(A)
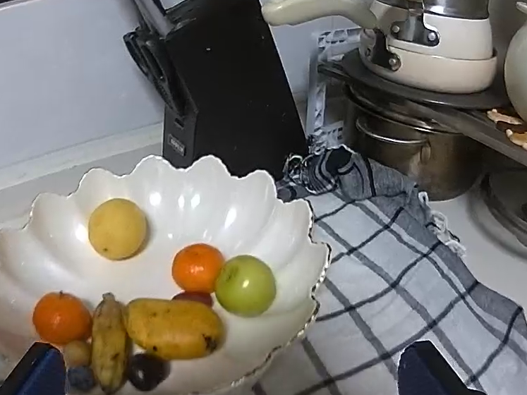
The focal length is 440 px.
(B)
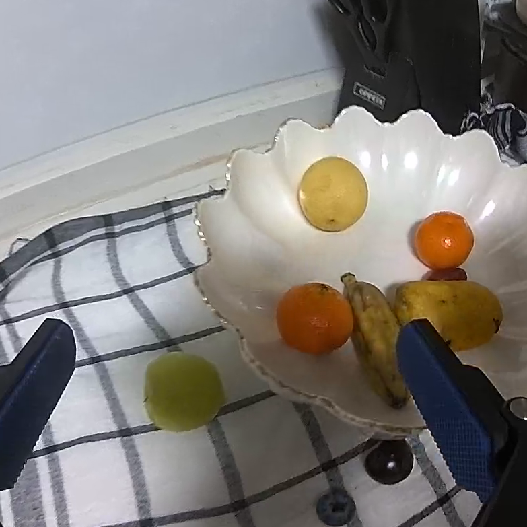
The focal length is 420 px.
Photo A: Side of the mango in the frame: left.
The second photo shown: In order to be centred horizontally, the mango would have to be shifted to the left.
